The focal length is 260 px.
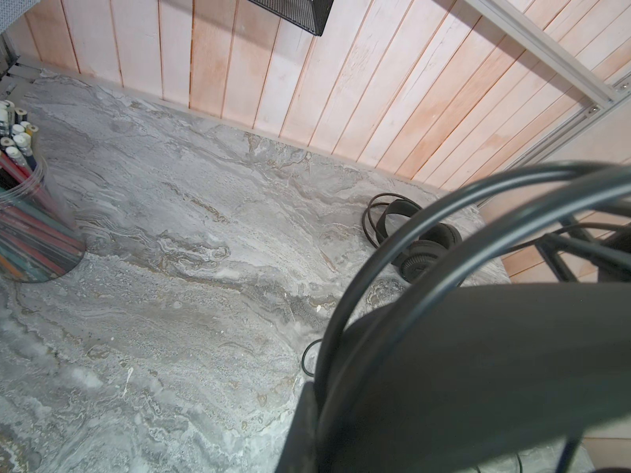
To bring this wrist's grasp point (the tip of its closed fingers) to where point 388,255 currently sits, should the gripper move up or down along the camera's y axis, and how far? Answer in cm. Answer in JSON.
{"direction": "up", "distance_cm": 4.8}

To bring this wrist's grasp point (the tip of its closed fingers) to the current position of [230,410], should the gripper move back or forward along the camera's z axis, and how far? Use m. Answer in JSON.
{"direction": "forward", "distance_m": 0.244}

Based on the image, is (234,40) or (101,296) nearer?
(101,296)

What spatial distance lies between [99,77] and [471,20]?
2.366 feet

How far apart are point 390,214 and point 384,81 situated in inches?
11.03

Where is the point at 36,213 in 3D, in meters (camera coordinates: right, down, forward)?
(-0.274, -0.021, 0.270)

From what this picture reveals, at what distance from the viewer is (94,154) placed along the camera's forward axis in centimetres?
43.5

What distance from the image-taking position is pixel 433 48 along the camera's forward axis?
546mm

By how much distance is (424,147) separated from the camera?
73.9 cm

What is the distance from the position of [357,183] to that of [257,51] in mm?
335

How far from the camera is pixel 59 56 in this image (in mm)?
499

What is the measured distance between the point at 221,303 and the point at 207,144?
307 millimetres

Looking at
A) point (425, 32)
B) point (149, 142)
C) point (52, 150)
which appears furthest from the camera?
point (425, 32)

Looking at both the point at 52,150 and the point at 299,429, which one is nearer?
the point at 299,429

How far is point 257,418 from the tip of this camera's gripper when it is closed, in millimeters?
313

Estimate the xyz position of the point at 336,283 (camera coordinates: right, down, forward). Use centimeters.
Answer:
(4.1, 8.4, 49.8)

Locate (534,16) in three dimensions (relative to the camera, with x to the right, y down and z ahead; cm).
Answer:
(42.4, -39.6, 51.1)

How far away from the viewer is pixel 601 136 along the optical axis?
65.1 cm

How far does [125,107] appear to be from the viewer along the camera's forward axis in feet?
1.651

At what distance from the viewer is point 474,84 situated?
2.001 ft

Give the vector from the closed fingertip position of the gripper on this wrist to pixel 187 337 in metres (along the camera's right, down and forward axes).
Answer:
(-0.173, 0.074, 0.266)

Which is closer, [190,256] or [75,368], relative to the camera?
[75,368]

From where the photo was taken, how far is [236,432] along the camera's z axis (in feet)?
1.076

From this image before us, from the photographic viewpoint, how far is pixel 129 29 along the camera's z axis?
47.8 cm

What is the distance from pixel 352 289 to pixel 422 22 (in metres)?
0.612

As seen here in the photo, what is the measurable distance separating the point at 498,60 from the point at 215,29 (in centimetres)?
58.2

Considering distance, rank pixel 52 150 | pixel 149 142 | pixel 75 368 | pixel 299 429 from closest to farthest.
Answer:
pixel 299 429
pixel 75 368
pixel 52 150
pixel 149 142
